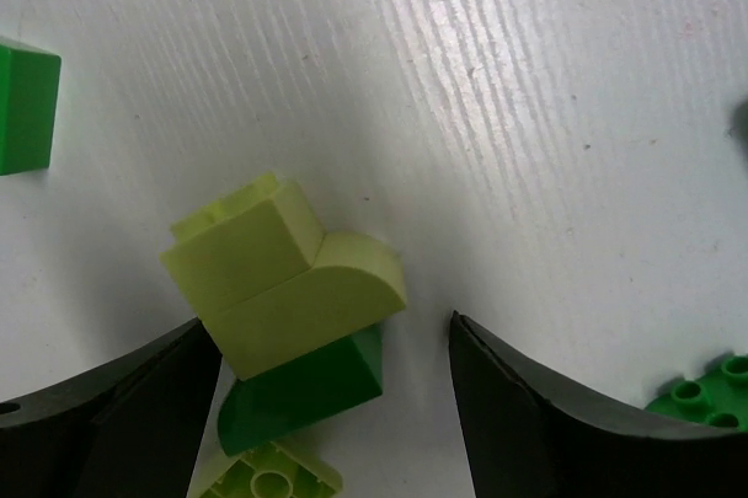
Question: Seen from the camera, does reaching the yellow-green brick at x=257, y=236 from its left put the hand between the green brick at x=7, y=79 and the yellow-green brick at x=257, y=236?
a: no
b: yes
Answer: b: yes

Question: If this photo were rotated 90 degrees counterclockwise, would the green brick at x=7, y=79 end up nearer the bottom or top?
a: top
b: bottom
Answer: b: bottom

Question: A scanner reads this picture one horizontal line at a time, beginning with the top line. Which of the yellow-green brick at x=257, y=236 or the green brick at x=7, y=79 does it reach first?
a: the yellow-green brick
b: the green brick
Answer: b: the green brick

